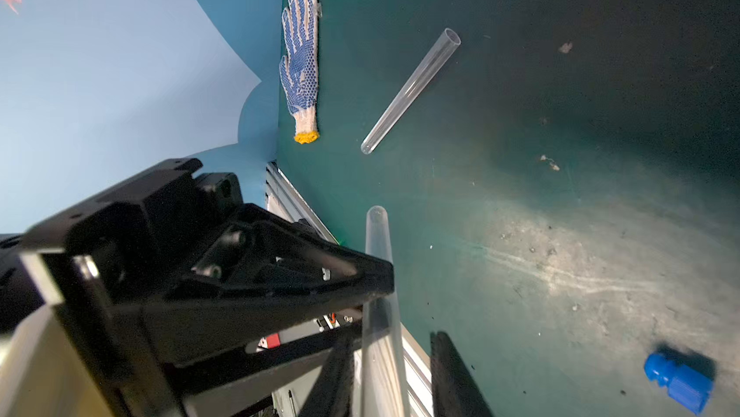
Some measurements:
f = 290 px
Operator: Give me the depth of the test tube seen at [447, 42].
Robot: About 0.228 meters
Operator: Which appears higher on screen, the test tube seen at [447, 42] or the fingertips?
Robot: The test tube seen at [447, 42]
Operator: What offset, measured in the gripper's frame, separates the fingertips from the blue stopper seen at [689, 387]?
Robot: 0.130 meters right, 0.041 meters down, 0.016 meters forward
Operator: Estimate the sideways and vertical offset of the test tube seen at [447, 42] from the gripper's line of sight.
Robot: 0.046 meters right, 0.079 meters up
